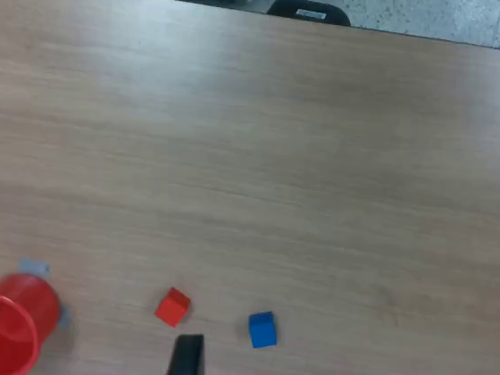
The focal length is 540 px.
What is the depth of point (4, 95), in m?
0.56
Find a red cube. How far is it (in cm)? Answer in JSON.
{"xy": [171, 310], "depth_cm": 56.5}
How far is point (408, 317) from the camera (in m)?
0.58
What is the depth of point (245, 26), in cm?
53.4
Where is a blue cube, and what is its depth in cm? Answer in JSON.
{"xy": [261, 323], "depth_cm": 56.5}
